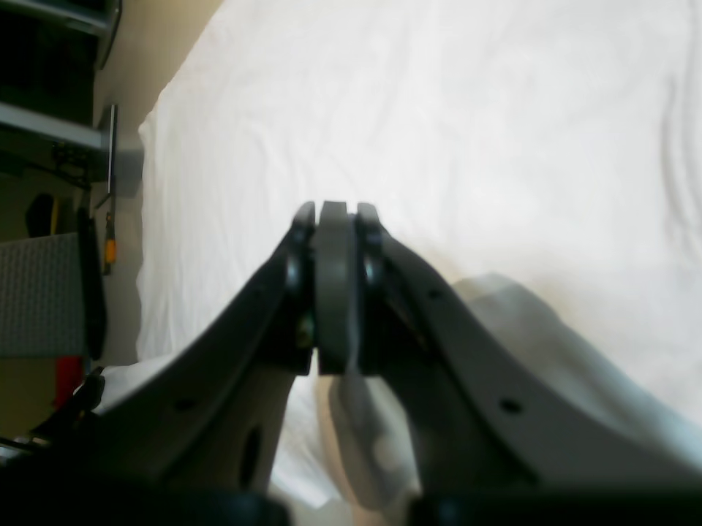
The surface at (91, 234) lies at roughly 102.7 centimetres from the camera.
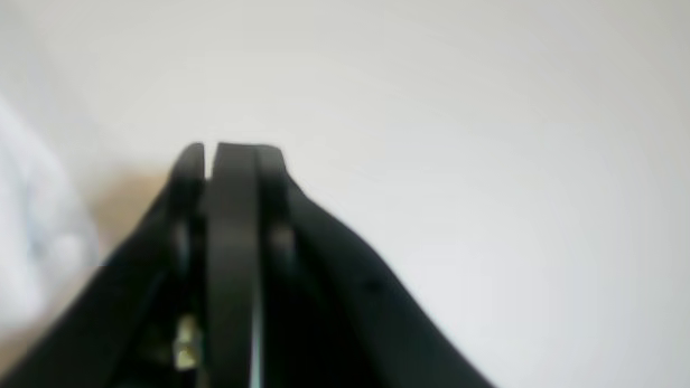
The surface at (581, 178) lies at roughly 15.1 centimetres from the camera.
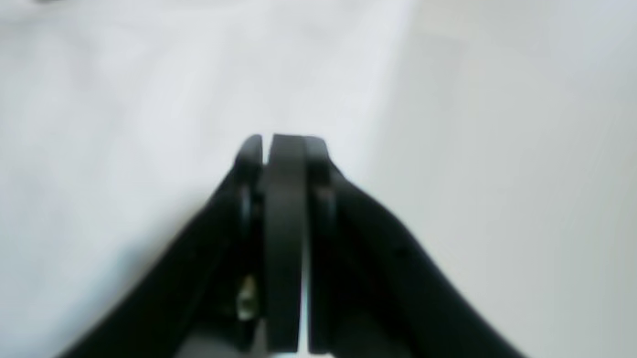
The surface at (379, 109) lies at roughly 21.7 centimetres from the camera.
